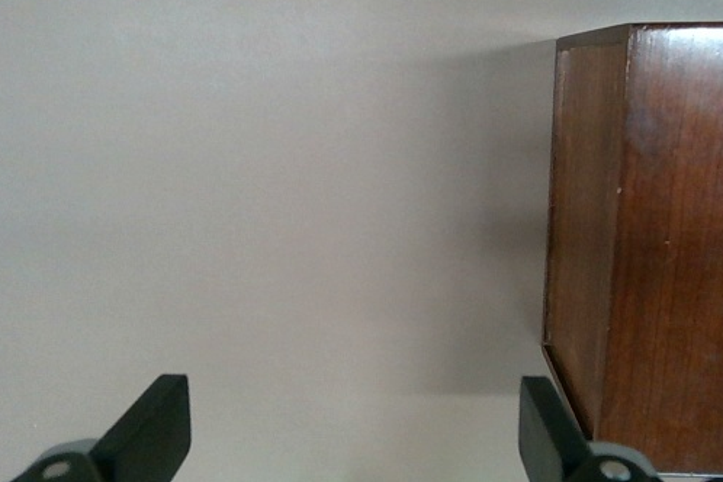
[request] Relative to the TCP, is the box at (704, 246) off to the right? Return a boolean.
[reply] true
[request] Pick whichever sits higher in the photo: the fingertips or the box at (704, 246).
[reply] the box at (704, 246)
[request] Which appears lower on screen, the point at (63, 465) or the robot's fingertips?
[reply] the point at (63, 465)
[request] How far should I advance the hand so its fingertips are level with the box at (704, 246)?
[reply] ~237 mm
